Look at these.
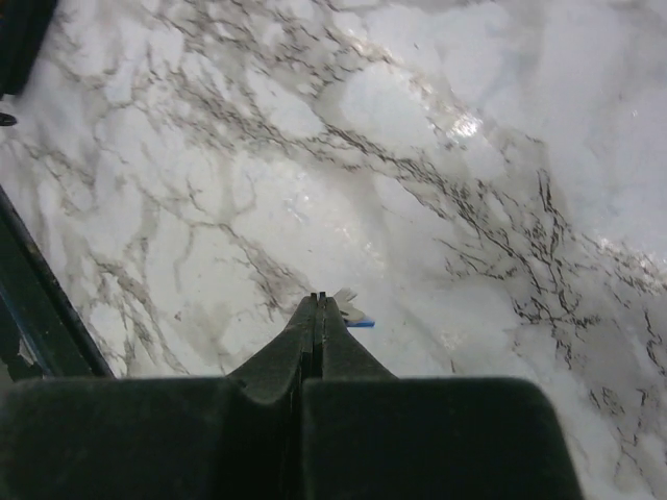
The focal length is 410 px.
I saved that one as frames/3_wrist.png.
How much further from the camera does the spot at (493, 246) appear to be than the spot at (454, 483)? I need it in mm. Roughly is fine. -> 186
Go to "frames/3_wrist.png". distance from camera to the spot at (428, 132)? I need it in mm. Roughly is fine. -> 227
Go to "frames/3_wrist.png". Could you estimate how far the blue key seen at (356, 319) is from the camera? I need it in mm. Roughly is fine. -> 255
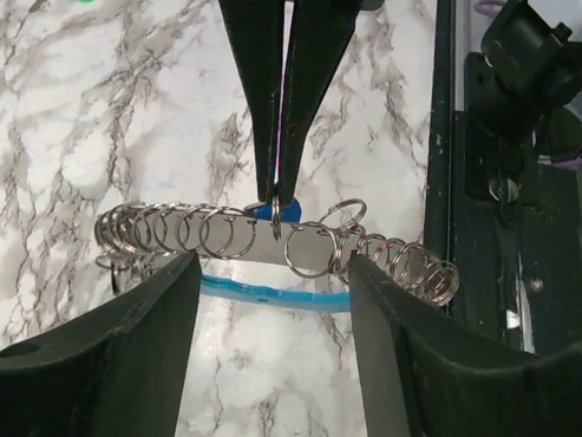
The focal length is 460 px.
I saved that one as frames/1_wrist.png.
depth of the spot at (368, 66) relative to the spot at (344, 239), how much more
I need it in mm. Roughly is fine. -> 344
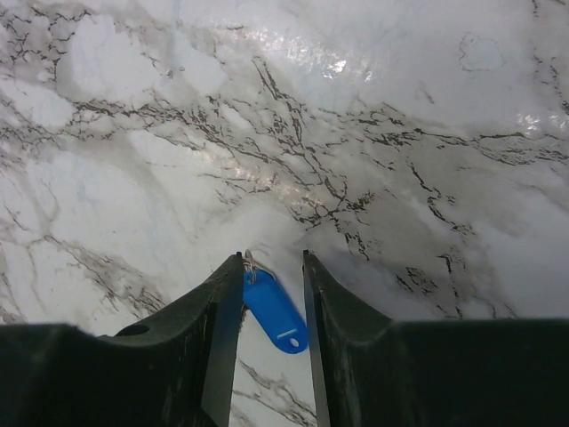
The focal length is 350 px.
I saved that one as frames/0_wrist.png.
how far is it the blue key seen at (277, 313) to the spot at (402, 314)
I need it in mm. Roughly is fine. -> 60
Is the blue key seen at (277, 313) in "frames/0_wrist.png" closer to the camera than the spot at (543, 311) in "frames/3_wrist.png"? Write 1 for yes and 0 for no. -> 1
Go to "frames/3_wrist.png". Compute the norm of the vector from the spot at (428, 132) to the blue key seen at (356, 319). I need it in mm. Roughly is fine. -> 118
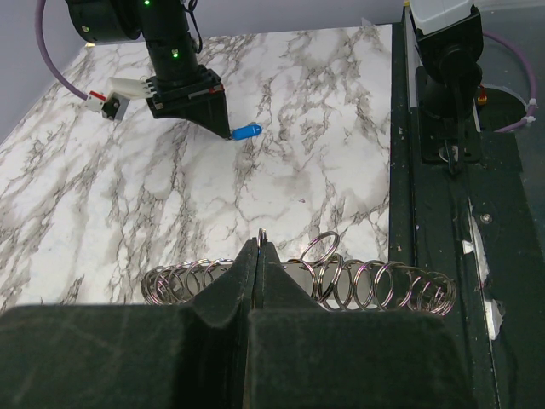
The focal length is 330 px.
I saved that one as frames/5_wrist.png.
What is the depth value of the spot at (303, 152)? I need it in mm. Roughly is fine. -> 482
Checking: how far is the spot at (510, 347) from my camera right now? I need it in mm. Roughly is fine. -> 303
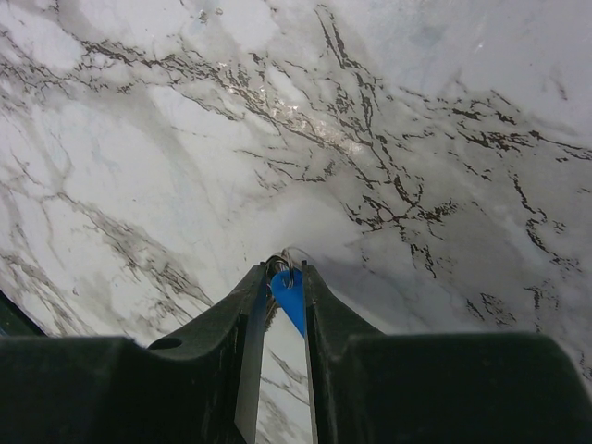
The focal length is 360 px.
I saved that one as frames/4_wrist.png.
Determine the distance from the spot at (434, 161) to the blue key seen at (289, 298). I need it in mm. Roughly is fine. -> 83
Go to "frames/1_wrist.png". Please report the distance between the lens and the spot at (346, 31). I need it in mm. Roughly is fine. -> 125
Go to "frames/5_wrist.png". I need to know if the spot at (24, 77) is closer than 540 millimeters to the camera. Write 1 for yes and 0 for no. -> 0
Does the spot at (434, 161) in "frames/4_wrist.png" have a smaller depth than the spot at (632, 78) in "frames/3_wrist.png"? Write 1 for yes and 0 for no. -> 1
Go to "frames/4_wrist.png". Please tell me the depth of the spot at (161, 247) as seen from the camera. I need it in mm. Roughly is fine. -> 205
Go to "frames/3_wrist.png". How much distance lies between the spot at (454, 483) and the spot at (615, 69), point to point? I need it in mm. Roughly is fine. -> 221
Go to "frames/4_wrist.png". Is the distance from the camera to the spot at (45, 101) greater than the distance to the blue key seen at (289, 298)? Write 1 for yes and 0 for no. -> 1
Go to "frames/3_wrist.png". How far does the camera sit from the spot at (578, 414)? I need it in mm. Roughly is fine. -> 202
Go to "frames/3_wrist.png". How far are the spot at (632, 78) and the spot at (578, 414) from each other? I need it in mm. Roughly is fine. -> 161
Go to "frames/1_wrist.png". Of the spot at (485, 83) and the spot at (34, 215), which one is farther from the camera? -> spot at (485, 83)
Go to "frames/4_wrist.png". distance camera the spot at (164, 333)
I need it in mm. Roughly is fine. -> 242
